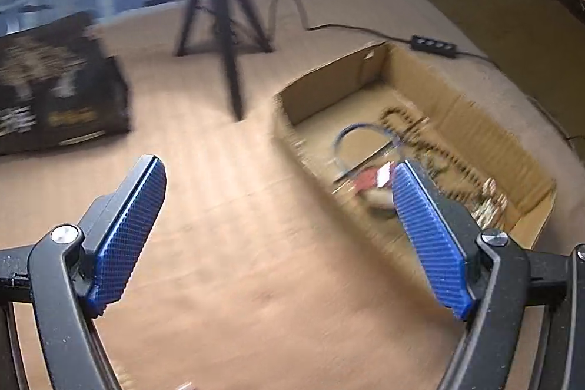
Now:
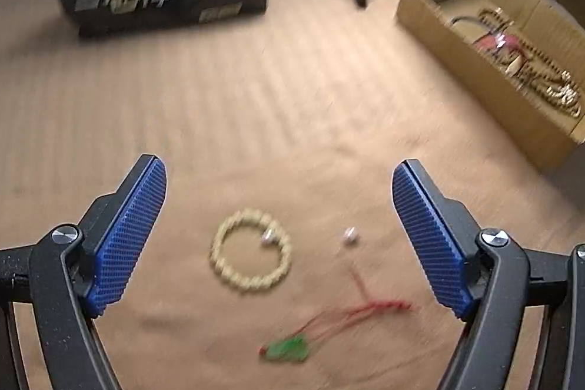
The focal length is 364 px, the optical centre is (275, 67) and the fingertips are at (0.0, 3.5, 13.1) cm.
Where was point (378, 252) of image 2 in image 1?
out of view
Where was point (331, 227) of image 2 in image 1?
[169, 378]
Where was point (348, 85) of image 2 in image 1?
[201, 229]
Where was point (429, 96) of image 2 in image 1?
[294, 239]
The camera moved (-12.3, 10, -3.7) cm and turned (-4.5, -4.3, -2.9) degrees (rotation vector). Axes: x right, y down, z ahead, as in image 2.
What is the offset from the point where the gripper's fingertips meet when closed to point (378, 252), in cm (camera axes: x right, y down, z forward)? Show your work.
In image 1: out of view, so can't triangulate
Depth by eye ≈ 24.3 cm
Right of the camera ≈ 7.8 cm
Down from the camera ≈ 14.1 cm
From the fingertips = (right, down, depth) - fingertips = (7.8, 14.1, 24.3) - (0.0, 3.5, 13.1) = (7.8, 10.6, 11.2) cm
Between the fingers? no
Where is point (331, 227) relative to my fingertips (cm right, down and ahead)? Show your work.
In image 1: (169, 378)
Lens distortion: too large to triangulate
Depth by eye ≈ 25.8 cm
Right of the camera ≈ 4.3 cm
Down from the camera ≈ 12.3 cm
From the fingertips = (right, down, depth) - fingertips = (4.3, 12.3, 25.8) - (0.0, 3.5, 13.1) = (4.3, 8.8, 12.7) cm
Between the fingers? no
